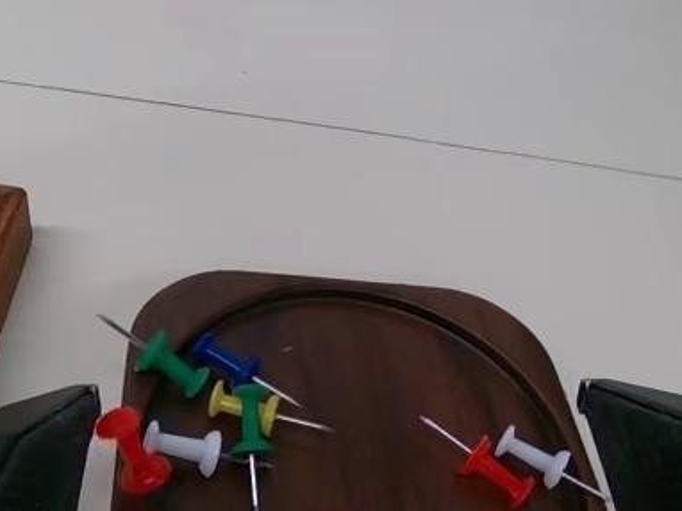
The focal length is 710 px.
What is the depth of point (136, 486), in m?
0.134
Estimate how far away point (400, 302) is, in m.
0.182
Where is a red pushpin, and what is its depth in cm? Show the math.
Position in the image: (145, 472)
Opposite edges: (113, 410), (152, 490)
Size in the image = √((152 − 113)² + (490 − 410)²) = 89 px
Actual size ≈ 1.7 cm
Distance = focal length × actual size / size in the image = 710 × 1.7 / 89 = 13.6 cm
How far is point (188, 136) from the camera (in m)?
0.214
